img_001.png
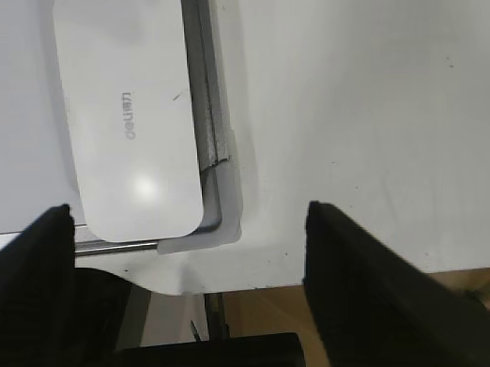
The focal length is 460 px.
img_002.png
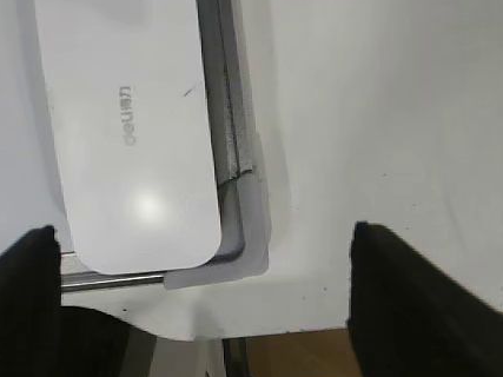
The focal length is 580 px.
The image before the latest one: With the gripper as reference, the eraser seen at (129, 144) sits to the left.
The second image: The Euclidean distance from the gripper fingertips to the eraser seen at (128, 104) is 11.3 cm.
